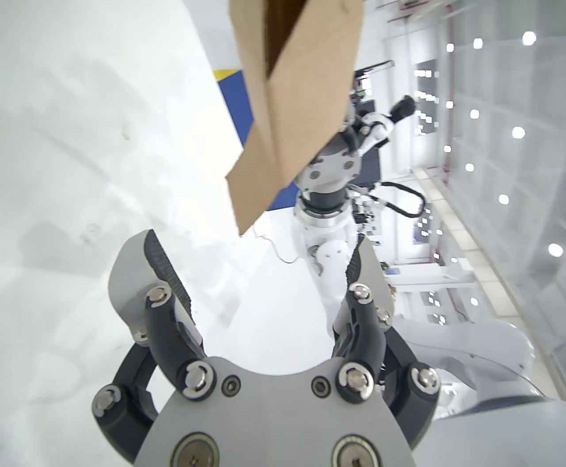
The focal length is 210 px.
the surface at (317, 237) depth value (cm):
31.8
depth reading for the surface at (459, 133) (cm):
539.6
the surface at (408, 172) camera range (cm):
666.6
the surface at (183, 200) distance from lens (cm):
35.3
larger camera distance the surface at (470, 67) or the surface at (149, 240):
surface at (470, 67)
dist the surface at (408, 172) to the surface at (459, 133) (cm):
161.4
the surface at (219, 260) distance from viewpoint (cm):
42.2
